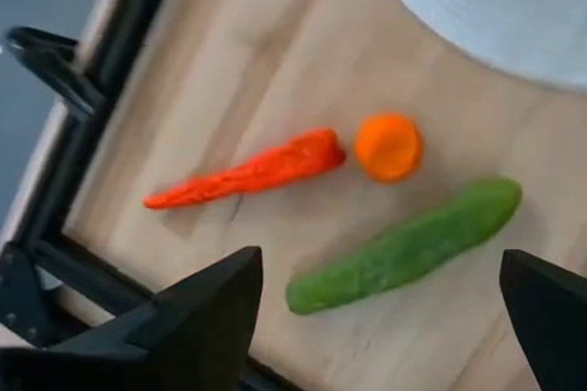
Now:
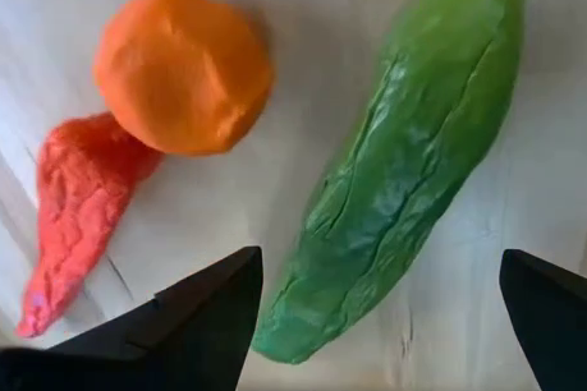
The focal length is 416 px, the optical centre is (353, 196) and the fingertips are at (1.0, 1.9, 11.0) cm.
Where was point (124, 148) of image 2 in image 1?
[334, 155]
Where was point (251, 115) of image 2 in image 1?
[403, 176]
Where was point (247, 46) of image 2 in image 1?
[418, 156]
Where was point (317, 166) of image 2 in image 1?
[394, 218]
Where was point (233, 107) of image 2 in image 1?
[406, 168]
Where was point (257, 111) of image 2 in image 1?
[407, 176]
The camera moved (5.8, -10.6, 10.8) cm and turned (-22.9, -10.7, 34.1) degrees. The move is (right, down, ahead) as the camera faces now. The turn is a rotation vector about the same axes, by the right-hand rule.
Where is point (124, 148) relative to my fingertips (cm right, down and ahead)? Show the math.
Same point in image 1: (334, 155)
Lens distortion: small
Without the rotation = (334, 155) rotated by (22.9, 10.7, -34.1) degrees = (335, -23)
Parallax in x = 335 - 124 = 211 px
Pixels from centre = 335 - 353 = -18 px
Depth = (focal length × move right - pixels from centre × move ahead) / parallax = (416 × 5.8 - (-18) × 10.8) / 211 = (2412.8 - (-194.4)) / 211 = 2607.2 / 211 = 12.4 cm
Right of the camera = (x - centre x) × depth / focal length = (124 - 353) × 12.4 / 416 = -6.8 cm
Down from the camera = (y - centre y) × depth / focal length = (148 - 196) × 12.4 / 416 = -1.4 cm
From the fingertips = (right, down, depth) - fingertips = (-6.8, -1.4, 12.4) - (1.0, 1.9, 11.0) = (-7.8, -3.3, 1.4) cm
Is that point where the fingertips would close? no
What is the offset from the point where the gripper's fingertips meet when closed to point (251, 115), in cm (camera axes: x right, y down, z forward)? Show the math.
Same point in image 1: (403, 176)
Lens distortion: small
Without the rotation = (403, 176) rotated by (22.9, 10.7, -34.1) degrees = (414, -53)
Parallax in y = -53 - 115 = -168 px
Pixels from centre = -53 - 196 = -249 px
Depth = (focal length × move down - pixels from centre × move ahead) / parallax = (416 × (-10.6) - (-249) × 10.8) / (-168) = (-4409.6 - (-2689.2)) / (-168) = -1720.4 / (-168) = 10.2 cm
Right of the camera = (x - centre x) × depth / focal length = (251 - 353) × 10.2 / 416 = -2.5 cm
Down from the camera = (y - centre y) × depth / focal length = (115 - 196) × 10.2 / 416 = -2.0 cm
From the fingertips = (right, down, depth) - fingertips = (-2.5, -2.0, 10.2) - (1.0, 1.9, 11.0) = (-3.5, -3.9, -0.8) cm
Is that point where the fingertips would close? no
